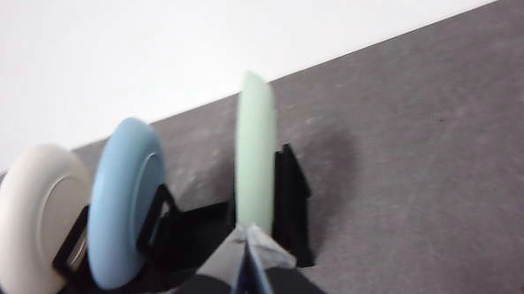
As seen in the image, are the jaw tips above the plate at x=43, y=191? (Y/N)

N

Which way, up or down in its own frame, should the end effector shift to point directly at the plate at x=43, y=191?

down

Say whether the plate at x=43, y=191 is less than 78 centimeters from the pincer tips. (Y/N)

Y

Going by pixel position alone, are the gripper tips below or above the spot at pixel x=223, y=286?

above

